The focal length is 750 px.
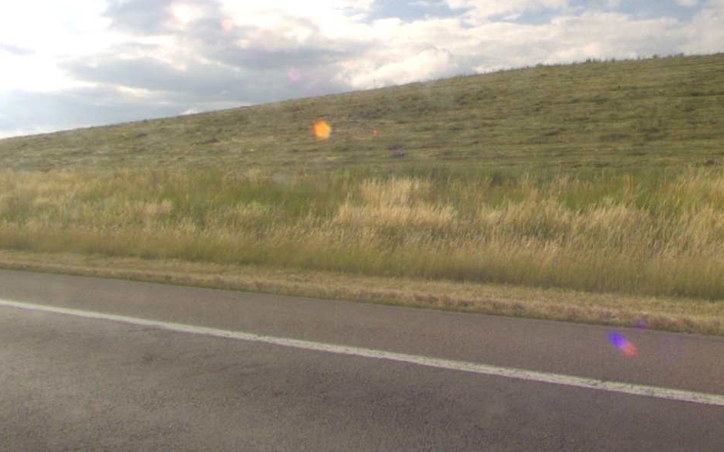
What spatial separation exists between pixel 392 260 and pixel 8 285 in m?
6.87

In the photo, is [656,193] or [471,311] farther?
[656,193]

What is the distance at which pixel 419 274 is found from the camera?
14.5 meters

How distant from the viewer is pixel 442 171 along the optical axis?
1215 inches

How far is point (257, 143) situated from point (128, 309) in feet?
141

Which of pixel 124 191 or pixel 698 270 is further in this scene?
pixel 124 191

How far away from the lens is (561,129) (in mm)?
39318

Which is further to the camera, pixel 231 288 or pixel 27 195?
pixel 27 195

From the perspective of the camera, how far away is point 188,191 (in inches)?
1257

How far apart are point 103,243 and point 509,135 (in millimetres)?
25079

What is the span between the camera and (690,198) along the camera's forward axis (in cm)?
1879

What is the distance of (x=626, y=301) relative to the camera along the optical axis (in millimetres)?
11104

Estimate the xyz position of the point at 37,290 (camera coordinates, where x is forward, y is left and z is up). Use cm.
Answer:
(1329, 528, -100)

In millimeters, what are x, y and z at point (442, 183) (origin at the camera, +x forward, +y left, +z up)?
(29171, -3181, 1608)

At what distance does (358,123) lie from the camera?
193 ft

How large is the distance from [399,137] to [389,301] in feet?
116

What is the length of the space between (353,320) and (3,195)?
3361 cm

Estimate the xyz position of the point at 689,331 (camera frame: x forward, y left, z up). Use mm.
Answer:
(8299, -3755, -1173)

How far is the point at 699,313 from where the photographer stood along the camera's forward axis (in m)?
9.93

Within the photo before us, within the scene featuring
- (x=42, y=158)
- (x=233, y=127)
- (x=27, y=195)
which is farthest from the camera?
(x=233, y=127)

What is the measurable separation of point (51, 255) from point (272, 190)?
10603 mm

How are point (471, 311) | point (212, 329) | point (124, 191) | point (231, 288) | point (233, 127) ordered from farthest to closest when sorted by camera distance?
point (233, 127)
point (124, 191)
point (231, 288)
point (471, 311)
point (212, 329)

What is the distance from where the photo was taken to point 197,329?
29.8 feet
